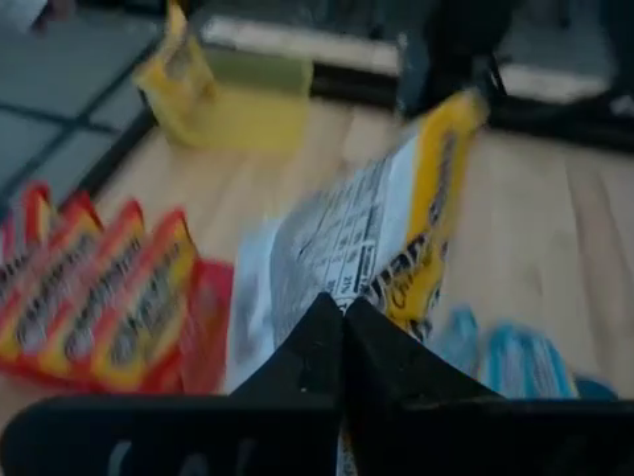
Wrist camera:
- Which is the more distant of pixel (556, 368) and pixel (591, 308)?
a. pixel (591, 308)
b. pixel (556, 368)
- a
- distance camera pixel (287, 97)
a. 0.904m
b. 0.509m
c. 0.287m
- b
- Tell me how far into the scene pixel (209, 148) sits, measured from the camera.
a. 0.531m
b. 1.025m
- a
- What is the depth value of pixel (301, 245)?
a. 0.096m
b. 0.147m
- b
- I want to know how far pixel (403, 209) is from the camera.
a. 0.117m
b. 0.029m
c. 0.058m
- a
